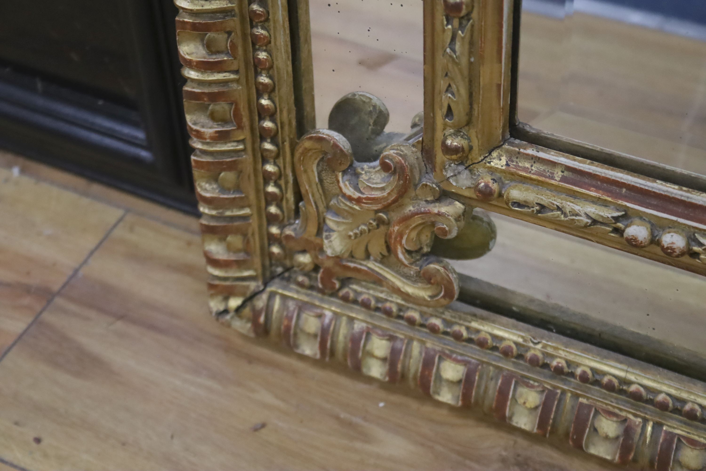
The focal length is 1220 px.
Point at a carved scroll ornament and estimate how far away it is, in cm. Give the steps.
Location: (373, 220)
Edge pixels: (295, 161), (457, 285)
Span in pixels = √((457 - 295)² + (285 - 161)²) = 204 px
True span ≈ 12.5 cm
Distance from the camera = focal length · true span / span in pixels = 1220 · 12.5 / 204 = 74.8 cm
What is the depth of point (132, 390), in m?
0.796
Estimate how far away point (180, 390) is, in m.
0.797
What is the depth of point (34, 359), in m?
0.811
